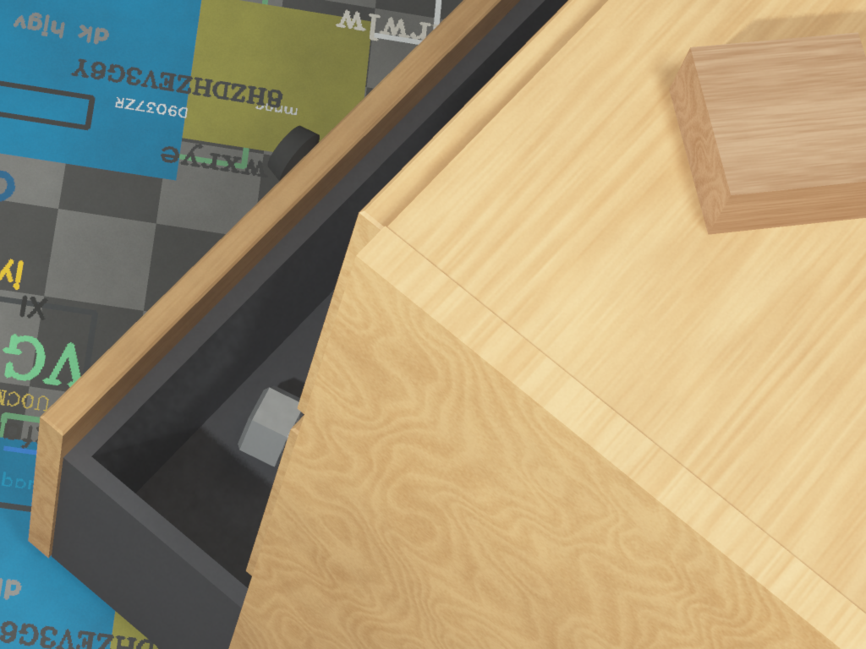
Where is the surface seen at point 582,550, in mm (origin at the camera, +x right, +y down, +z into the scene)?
(43, 65, 751)

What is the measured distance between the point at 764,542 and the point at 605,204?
10.7cm

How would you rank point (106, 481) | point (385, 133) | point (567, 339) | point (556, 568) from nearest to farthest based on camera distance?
point (567, 339) < point (556, 568) < point (106, 481) < point (385, 133)

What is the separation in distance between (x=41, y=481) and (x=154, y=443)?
0.216ft

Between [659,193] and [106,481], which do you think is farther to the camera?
[106,481]

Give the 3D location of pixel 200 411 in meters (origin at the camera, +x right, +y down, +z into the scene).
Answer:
(-0.104, 0.039, 1.172)

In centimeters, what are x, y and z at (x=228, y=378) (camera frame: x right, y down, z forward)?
(-9.2, 2.4, 117.5)

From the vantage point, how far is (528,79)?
2.514ft

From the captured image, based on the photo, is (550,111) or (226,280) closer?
(550,111)

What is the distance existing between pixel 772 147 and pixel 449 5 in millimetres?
626

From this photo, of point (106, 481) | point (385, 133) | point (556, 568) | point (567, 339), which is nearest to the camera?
point (567, 339)

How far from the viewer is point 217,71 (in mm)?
1295

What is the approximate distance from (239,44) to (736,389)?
0.632 meters

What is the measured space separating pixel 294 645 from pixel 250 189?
35.7 centimetres

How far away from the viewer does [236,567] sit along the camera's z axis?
3.836ft

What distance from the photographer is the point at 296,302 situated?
118.7cm

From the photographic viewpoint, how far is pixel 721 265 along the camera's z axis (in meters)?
0.734

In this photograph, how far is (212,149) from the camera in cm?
127.6

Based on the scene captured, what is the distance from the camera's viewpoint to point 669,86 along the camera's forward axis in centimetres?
75.6

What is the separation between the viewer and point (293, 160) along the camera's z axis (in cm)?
117.2

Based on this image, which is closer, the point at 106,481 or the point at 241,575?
the point at 106,481

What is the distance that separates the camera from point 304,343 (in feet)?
4.009

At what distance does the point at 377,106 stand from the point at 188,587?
0.221 m
